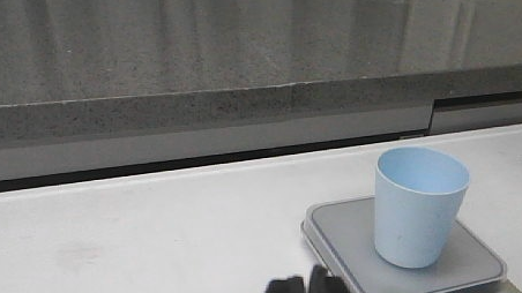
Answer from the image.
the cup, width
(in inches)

2.6in.

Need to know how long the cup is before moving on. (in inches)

4.1in.

